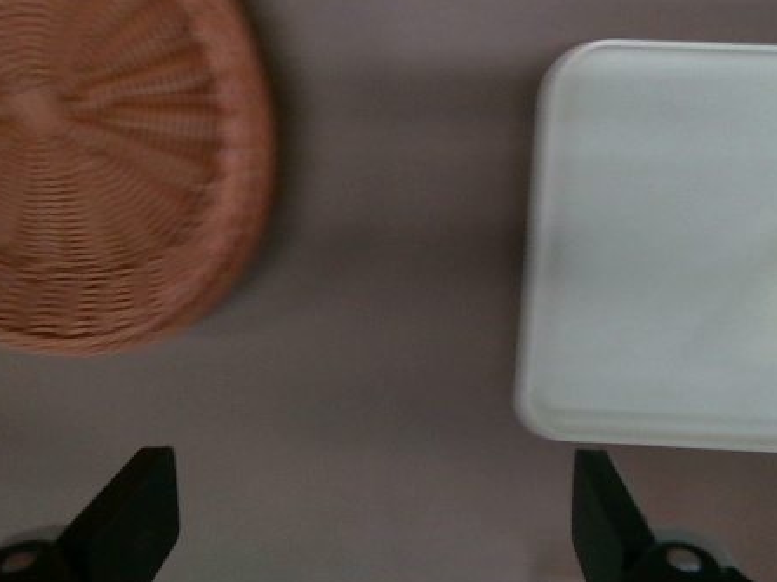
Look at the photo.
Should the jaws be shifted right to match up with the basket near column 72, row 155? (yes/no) No.
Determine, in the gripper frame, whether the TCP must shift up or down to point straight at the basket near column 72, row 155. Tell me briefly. The gripper should go up.
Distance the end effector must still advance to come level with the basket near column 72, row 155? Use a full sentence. The approach-axis offset between the TCP and the basket near column 72, row 155 is 265mm.
